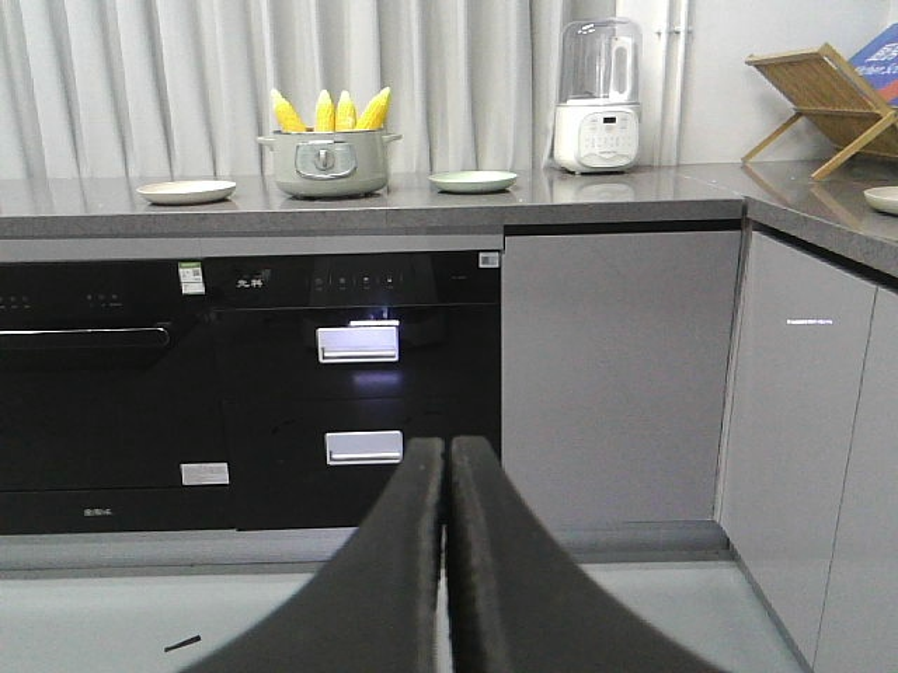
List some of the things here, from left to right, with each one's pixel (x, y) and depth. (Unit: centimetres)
black oven: [110, 407], 145.3 cm
white plate: [177, 192], 140.2 cm
yellow corn cob: [285, 114], 147.5 cm
yellow corn cob: [324, 121], 154.3 cm
black oven: [327, 363], 143.4 cm
yellow corn cob: [345, 112], 154.6 cm
gray cooking pot: [350, 161], 139.6 cm
yellow corn cob: [373, 117], 146.9 cm
white plate: [460, 181], 147.3 cm
white blender: [597, 124], 168.0 cm
wooden slatted rack: [821, 87], 154.7 cm

